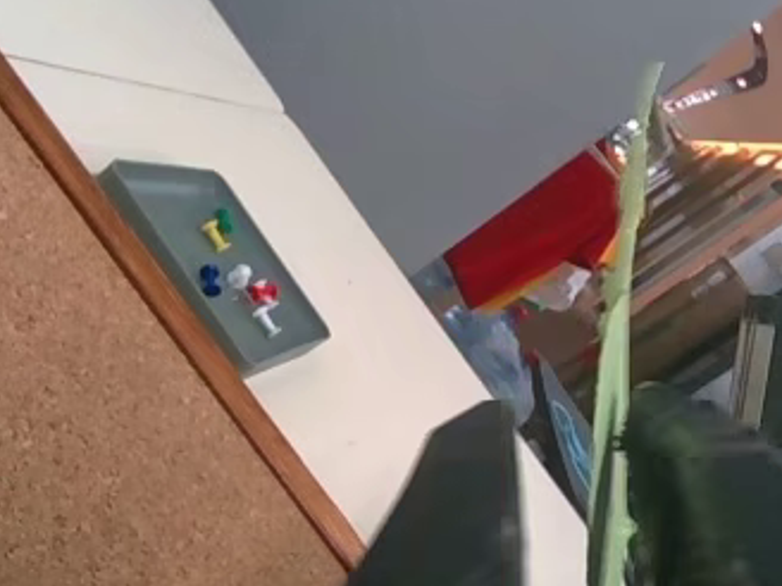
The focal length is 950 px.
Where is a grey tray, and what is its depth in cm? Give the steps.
Pixel: (175, 234)
Endpoints: (145, 162), (292, 355)
Size in the image = √((292 - 145)² + (355 - 162)²) = 243 px
True size ≈ 9.4 cm
Depth = focal length × true size / size in the image = 950 × 9.4 / 243 = 36.7 cm
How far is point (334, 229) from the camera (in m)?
0.586
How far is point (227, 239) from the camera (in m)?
0.401
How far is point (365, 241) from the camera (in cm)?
63.6
